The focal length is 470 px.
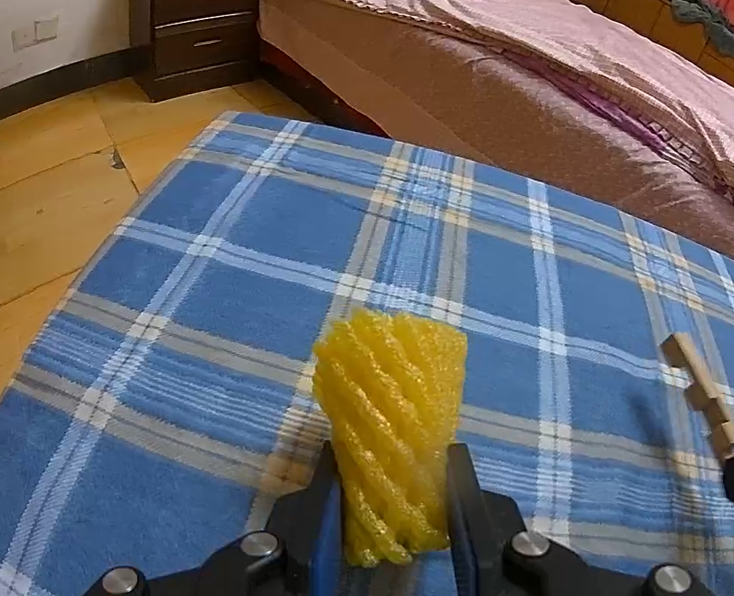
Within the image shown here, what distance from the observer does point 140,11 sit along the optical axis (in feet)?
4.113

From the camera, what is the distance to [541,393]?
6.57 inches

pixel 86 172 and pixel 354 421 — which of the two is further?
pixel 86 172

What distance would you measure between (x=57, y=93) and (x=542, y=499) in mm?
1991

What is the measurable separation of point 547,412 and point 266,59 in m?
1.681

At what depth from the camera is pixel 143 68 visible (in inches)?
55.44

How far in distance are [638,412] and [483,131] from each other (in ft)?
2.890

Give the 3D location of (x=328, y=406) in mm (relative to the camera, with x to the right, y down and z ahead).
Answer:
(-9, 25, 105)

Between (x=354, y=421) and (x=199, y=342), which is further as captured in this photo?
(x=199, y=342)

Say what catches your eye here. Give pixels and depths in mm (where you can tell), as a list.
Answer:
- wooden strip [702, 389]: 146 mm
- yellow foam fruit net [390, 423]
- wooden floor [41, 183]: 1072 mm
- blue plaid cloth [224, 259]: 189 mm

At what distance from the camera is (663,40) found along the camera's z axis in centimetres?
226.4

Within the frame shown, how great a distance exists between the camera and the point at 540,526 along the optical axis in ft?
0.424

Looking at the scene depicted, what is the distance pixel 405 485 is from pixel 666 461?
0.126m

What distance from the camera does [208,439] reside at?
13.4 centimetres

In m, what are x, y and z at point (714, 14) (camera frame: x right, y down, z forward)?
(2.155, -1.908, 1.978)

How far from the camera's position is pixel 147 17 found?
4.003ft

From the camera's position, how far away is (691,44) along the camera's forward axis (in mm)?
2127
